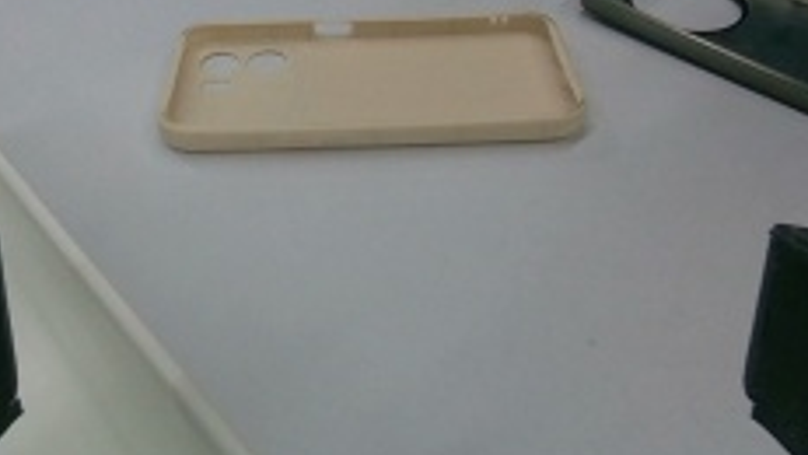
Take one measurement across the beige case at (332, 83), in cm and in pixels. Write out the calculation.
Actual size ≈ 17.0 cm
Edges: (168, 89), (570, 76)
Size in pixels = √((570 - 168)² + (89 - 76)²) = 402 px
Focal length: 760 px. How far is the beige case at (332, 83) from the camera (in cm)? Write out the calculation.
Distance from the camera = focal length · actual size / size in pixels = 760 · 17.0 / 402 = 32.1 cm
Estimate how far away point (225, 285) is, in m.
0.247
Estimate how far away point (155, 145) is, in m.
0.304
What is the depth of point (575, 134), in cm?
29.7
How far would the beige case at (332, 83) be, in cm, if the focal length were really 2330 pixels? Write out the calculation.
Distance from the camera = focal length · actual size / size in pixels = 2330 · 17.0 / 402 = 98.5 cm
